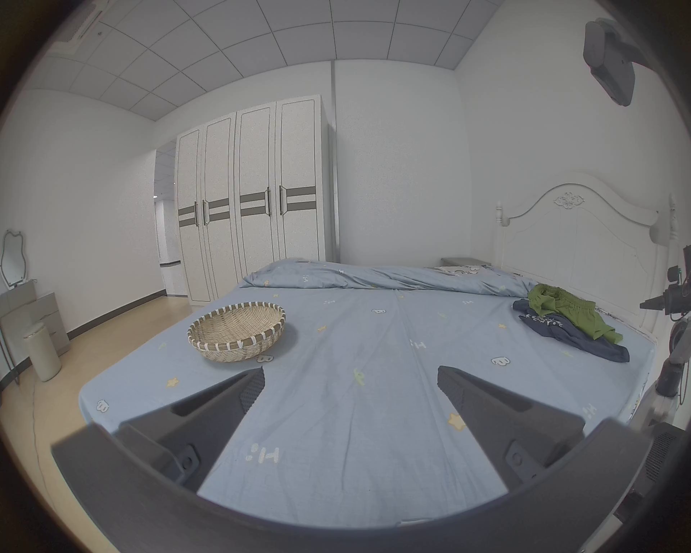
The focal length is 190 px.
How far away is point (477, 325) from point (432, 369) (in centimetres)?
30.0

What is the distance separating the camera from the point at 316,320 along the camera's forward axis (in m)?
0.63

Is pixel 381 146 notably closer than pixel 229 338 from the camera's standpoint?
No

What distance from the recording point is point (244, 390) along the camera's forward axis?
0.07 metres

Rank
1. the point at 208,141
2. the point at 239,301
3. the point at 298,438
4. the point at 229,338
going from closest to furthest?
the point at 298,438 → the point at 229,338 → the point at 239,301 → the point at 208,141

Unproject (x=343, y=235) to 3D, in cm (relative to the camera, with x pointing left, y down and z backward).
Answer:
(2.6, -45.0, -198.5)

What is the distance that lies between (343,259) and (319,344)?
1601mm

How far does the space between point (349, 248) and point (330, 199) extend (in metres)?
0.56

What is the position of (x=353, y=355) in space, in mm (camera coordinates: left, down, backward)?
(-18, 193, -443)

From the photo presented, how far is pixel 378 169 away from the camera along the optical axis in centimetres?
180.0

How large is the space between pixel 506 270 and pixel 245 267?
2.27 metres

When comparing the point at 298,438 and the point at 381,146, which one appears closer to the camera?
the point at 298,438

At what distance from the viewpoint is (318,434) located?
0.777ft

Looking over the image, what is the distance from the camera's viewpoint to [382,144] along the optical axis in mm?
1728

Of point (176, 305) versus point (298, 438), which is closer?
point (298, 438)

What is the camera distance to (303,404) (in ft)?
0.97

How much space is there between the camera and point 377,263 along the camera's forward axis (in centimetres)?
203.5

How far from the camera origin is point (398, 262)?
2.02 meters

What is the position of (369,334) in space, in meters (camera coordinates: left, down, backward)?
(-0.070, 0.169, -0.539)

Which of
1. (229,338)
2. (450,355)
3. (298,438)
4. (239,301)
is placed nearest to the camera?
(298,438)

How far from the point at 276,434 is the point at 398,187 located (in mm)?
2121

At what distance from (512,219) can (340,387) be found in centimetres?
172.5

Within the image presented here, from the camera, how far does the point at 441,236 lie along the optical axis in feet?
6.30
